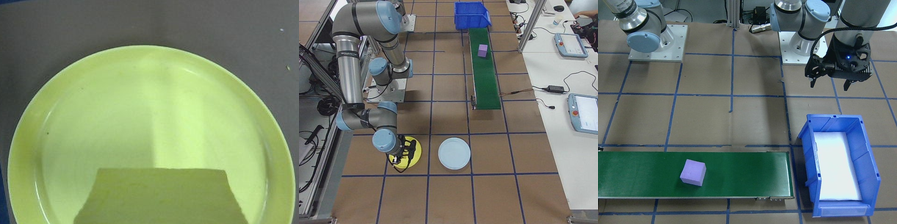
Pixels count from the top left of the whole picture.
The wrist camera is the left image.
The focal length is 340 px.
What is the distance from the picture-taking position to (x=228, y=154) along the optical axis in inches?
9.45

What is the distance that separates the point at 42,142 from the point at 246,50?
0.525ft

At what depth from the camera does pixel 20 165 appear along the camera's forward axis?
0.822 ft

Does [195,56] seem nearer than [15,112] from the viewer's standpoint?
Yes

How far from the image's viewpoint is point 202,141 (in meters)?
0.240

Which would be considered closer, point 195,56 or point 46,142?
point 195,56

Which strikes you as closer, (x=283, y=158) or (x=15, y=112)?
(x=283, y=158)

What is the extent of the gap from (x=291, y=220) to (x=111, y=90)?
0.152 metres

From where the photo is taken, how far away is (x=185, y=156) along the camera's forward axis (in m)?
0.244

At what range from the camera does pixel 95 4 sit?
0.234 meters

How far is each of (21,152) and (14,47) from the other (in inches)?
3.09

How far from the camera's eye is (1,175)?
26.6 cm

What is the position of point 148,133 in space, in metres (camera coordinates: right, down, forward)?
(-0.001, 0.015, 0.243)

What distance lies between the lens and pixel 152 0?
0.754 feet

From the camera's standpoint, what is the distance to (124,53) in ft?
0.756

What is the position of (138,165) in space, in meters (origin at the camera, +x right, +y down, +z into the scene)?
(-0.008, 0.039, 0.249)

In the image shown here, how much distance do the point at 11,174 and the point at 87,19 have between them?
0.127 m

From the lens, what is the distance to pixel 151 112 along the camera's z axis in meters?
0.240

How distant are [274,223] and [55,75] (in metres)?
0.188

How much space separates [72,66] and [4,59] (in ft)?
0.187

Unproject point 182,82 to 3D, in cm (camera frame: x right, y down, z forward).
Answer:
(2.3, -2.0, 23.4)
